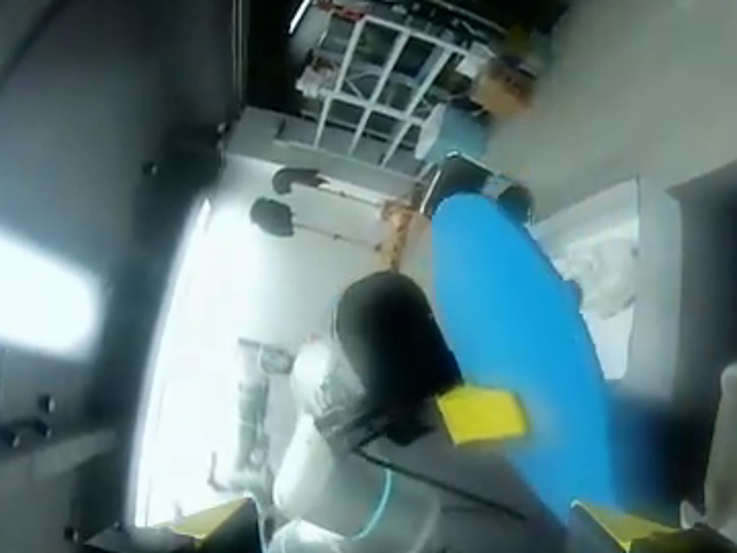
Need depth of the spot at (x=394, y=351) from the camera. 0.9 feet
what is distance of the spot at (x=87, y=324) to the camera 12.7 feet
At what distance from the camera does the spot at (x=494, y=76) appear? 9.6 feet
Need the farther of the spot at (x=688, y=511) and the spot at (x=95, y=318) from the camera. the spot at (x=95, y=318)
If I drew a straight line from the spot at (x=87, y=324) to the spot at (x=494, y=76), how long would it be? 14.5 feet
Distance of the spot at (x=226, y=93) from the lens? 15.1 feet
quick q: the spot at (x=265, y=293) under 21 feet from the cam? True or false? true
